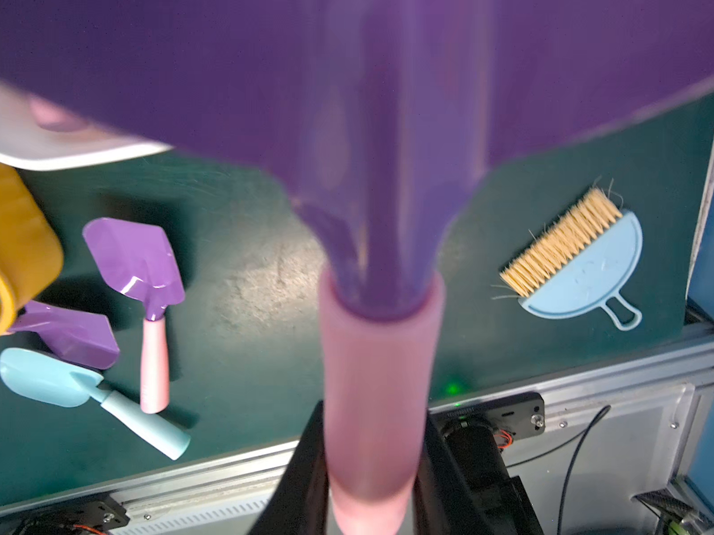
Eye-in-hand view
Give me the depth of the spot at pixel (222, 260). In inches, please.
Approx. 11.0 inches.
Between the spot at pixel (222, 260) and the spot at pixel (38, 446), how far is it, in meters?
Approx. 0.369 meters.
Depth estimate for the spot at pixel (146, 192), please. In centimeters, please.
Approx. 24.9 centimeters.
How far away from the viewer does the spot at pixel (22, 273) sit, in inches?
Approx. 8.9 inches.
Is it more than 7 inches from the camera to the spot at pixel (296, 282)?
Yes.
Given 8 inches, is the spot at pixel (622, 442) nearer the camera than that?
No.
